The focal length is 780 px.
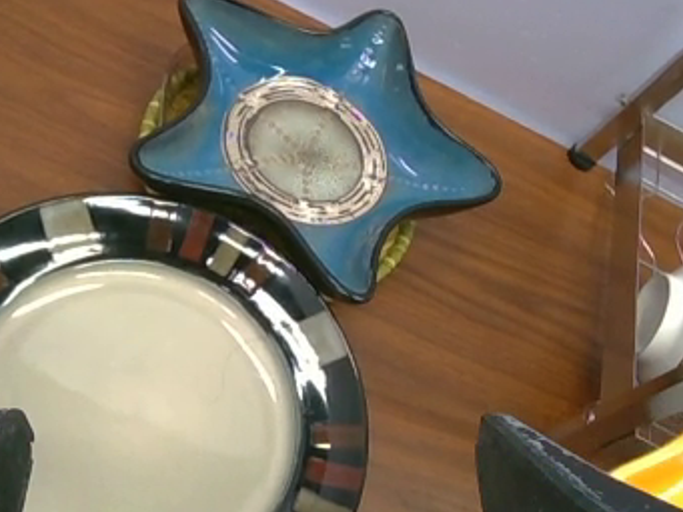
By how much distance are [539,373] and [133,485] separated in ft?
0.93

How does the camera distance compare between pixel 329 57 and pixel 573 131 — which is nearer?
pixel 329 57

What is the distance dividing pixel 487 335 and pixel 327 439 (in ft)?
0.57

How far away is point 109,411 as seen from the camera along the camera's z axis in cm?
35.2

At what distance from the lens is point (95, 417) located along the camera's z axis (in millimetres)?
348

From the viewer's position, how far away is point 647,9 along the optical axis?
0.53m

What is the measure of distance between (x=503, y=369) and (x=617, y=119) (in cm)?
21.7

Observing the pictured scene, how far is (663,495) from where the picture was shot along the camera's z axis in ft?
0.81

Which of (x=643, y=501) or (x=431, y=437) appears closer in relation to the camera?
(x=643, y=501)

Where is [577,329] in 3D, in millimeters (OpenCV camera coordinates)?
(162, 51, 545)

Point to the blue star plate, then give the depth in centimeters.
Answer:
(313, 147), 47.8 centimeters

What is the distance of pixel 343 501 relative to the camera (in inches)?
14.14

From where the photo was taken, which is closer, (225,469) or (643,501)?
(643,501)

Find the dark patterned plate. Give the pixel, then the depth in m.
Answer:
(123,417), 0.353 m

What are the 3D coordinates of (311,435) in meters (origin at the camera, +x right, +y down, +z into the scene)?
(-0.015, 0.087, 0.376)

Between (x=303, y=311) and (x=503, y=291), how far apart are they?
0.19m

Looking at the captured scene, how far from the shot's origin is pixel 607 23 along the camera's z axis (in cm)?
54.6

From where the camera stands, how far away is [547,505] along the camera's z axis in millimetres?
108

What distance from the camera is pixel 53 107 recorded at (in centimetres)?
46.1
